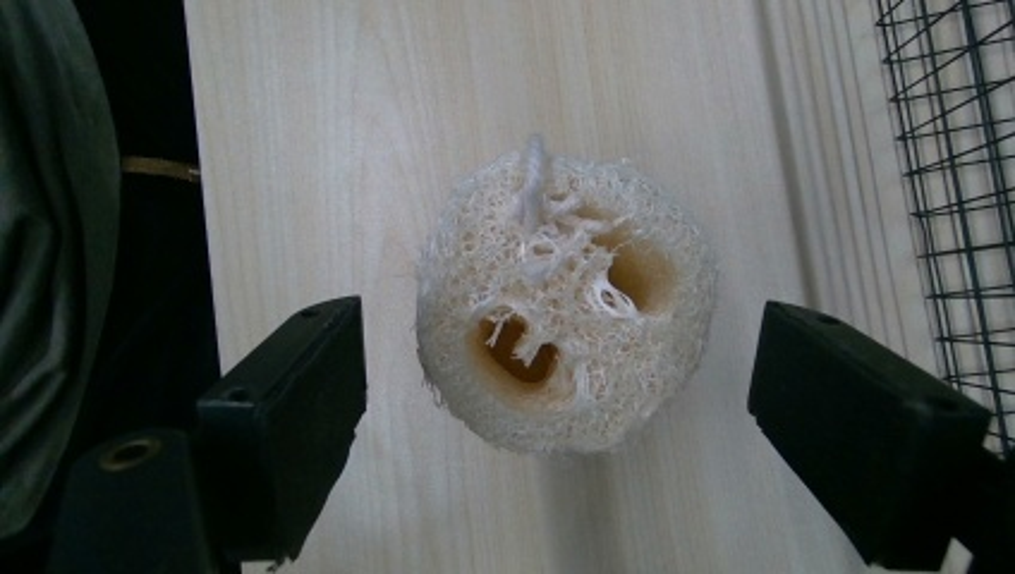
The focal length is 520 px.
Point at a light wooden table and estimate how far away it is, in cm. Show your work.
Pixel: (362, 123)
Endpoints: (216, 287), (920, 287)
Apparent size = 920 - 216 = 704 px
Real size ≈ 24.3 cm
Depth = focal length * real size / apparent size = 520 * 24.3 / 704 = 17.9 cm
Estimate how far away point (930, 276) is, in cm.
16.9
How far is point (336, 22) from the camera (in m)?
0.193
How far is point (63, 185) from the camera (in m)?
0.272
